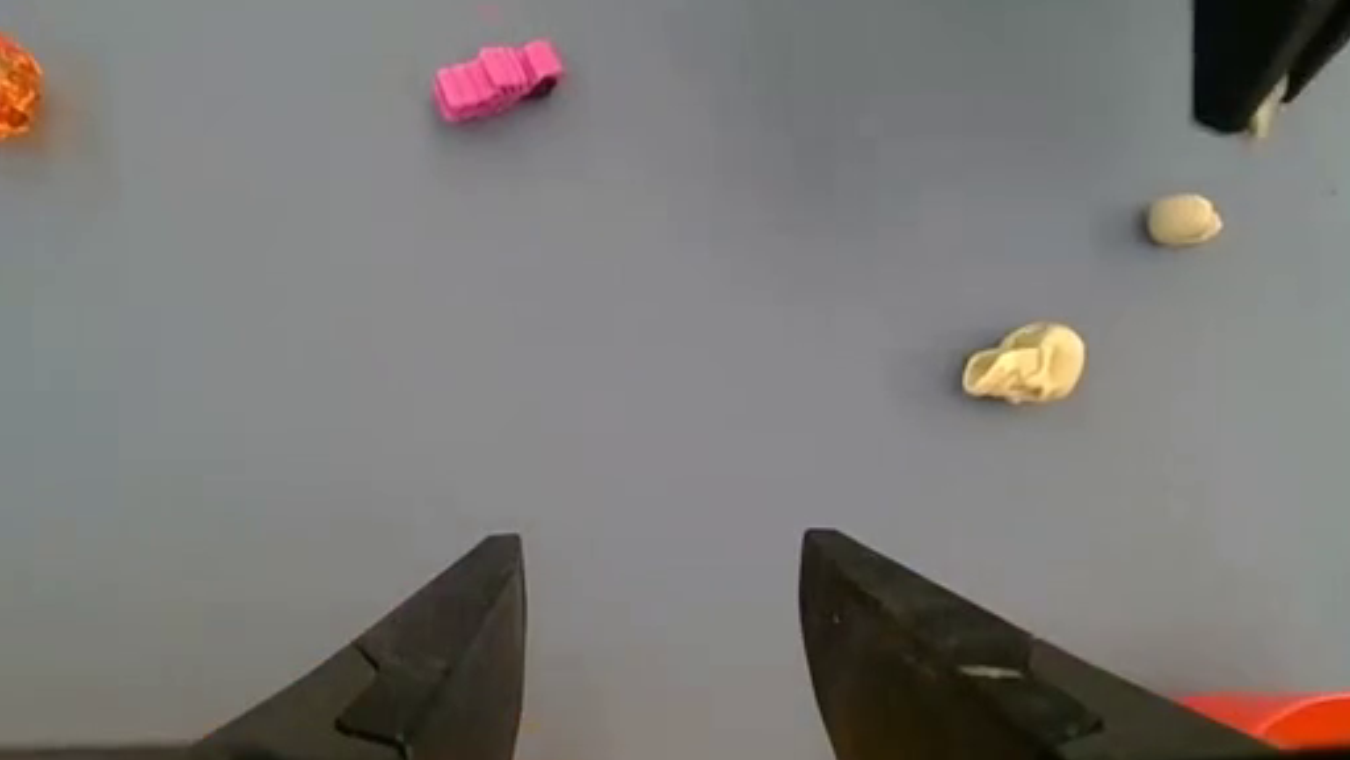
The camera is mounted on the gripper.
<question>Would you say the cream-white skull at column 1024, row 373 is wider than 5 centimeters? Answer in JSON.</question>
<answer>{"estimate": false}</answer>
